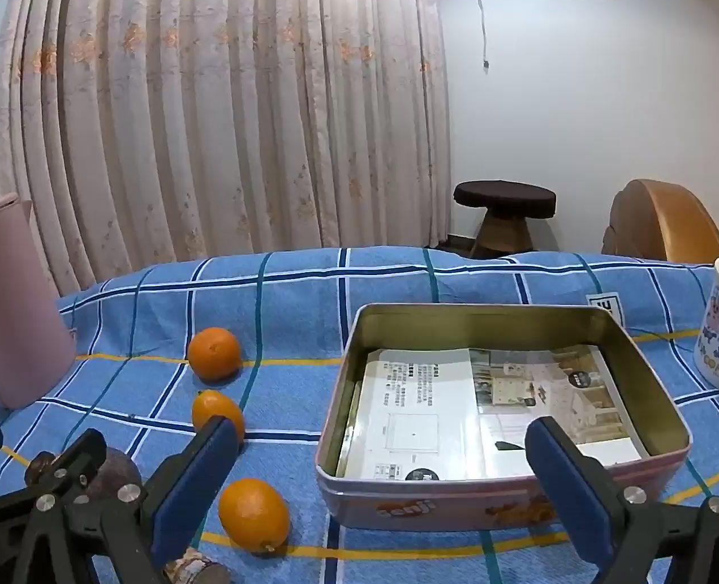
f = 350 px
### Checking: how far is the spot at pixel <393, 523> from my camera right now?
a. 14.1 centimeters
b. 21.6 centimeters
a.

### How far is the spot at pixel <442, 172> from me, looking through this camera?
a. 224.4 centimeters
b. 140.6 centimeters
a.

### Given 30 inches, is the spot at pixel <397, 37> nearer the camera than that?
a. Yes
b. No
b.

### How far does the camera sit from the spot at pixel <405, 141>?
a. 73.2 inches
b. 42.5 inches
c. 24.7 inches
a.

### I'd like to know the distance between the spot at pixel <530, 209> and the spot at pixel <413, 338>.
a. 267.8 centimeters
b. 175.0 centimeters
b.

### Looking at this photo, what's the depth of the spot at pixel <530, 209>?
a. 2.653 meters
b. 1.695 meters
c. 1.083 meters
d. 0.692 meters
b.

